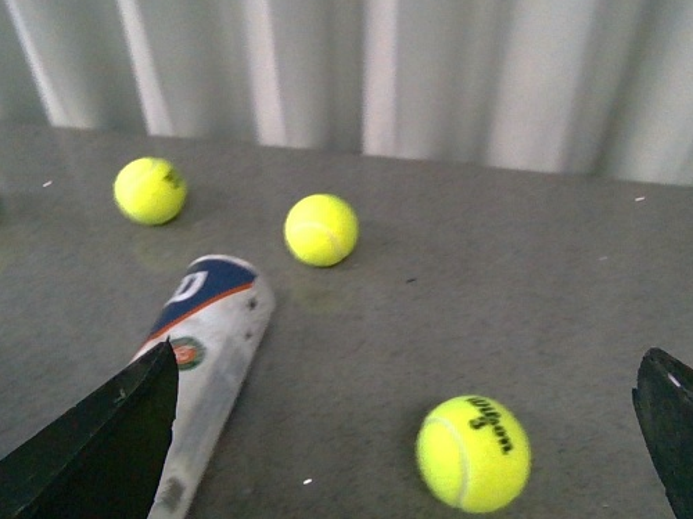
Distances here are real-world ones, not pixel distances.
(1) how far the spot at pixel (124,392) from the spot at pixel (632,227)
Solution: 604 millimetres
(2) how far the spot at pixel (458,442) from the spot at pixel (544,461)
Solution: 93 millimetres
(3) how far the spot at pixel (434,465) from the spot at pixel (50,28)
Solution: 665 millimetres
